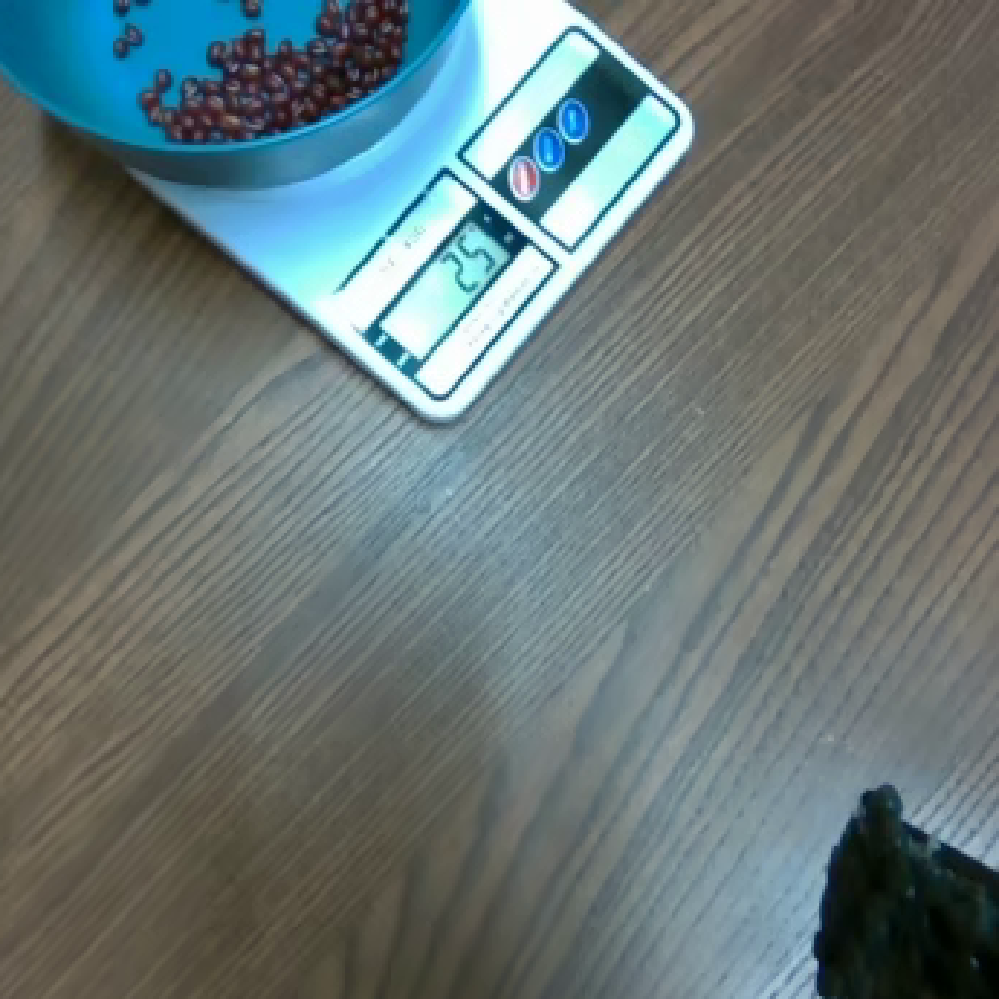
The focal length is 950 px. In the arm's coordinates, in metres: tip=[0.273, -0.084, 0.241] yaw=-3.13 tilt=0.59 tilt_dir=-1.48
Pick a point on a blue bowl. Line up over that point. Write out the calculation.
Blue bowl: pixel (97, 91)
Where the gripper would land: (428, 707)
Error right in the image ≈ -0.114 m
Error up in the image ≈ 0.209 m
Image right, in the arm's axes = (cos(yaw), sin(yaw)) = (cos(-3.13), sin(-3.13)) = (-1.000, -0.012)
Image up, in the arm's axes = (-sin(yaw), cos(yaw)) = (0.012, -1.000)
Move = error right × image right + error up × image up = -0.114 × (-1.000, -0.012) + 0.209 × (0.012, -1.000) = (0.117, -0.208) m
Target = tip + move = (0.273, -0.084) + (0.117, -0.208) = (0.390, -0.292) m
Distance to move = √(0.117² + (-0.208)²) = 0.239 m
Lined up before the move (within 0.02 m)? 0.239 ≥ 0.02, so no
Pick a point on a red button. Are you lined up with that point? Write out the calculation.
Red button: pixel (522, 175)
Where the gripper would land: (428, 707)
Error right in the image ≈ 0.034 m
Error up in the image ≈ 0.193 m
Image right, in the arm's axes = (cos(yaw), sin(yaw)) = (cos(-3.13), sin(-3.13)) = (-1.000, -0.012)
Image up, in the arm's axes = (-sin(yaw), cos(yaw)) = (0.012, -1.000)
Move = error right × image right + error up × image up = 0.034 × (-1.000, -0.012) + 0.193 × (0.012, -1.000) = (-0.032, -0.193) m
Target = tip + move = (0.273, -0.084) + (-0.032, -0.193) = (0.241, -0.277) m
Distance to move = √((-0.032)² + (-0.193)²) = 0.196 m
Lined up (within 0.02 m)? 0.196 ≥ 0.02, so no
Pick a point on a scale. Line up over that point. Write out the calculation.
Scale: pixel (427, 247)
Where the gripper would land: (428, 707)
Error right in the image ≈ -0.001 m
Error up in the image ≈ 0.165 m
Image right, in the arm's axes = (cos(yaw), sin(yaw)) = (cos(-3.13), sin(-3.13)) = (-1.000, -0.012)
Image up, in the arm's axes = (-sin(yaw), cos(yaw)) = (0.012, -1.000)
Move = error right × image right + error up × image up = -0.001 × (-1.000, -0.012) + 0.165 × (0.012, -1.000) = (0.003, -0.165) m
Target = tip + move = (0.273, -0.084) + (0.003, -0.165) = (0.276, -0.249) m
Distance to move = √(0.003² + (-0.165)²) = 0.165 m
Lined up before the move (within 0.02 m)? 0.165 ≥ 0.02, so no
